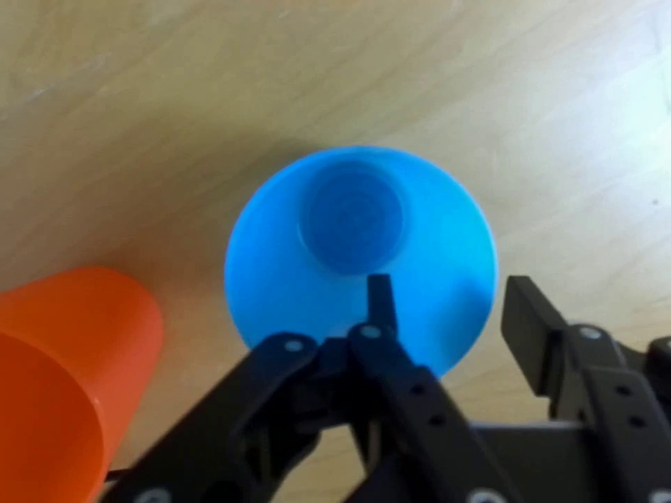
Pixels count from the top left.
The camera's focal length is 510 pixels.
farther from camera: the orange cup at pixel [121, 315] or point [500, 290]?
Point [500, 290].
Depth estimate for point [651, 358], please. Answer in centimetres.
11.6 centimetres.
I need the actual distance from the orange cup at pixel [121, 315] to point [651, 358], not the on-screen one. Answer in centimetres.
17.6 centimetres.
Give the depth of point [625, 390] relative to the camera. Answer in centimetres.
9.3 centimetres.
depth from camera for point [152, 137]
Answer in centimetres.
21.5 centimetres.
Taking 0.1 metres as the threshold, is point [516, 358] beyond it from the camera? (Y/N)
Y.
